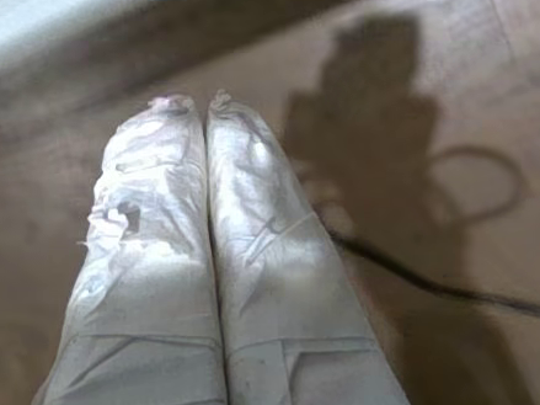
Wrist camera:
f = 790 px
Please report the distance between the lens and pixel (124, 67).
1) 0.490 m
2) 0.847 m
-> 2
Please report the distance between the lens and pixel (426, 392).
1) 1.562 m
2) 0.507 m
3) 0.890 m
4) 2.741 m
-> 3
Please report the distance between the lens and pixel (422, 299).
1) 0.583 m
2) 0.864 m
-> 2
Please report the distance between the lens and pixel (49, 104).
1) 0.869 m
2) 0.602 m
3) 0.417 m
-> 1
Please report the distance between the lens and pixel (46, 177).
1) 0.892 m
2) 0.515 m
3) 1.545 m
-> 1
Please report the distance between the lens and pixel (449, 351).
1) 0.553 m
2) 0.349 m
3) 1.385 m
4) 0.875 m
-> 4
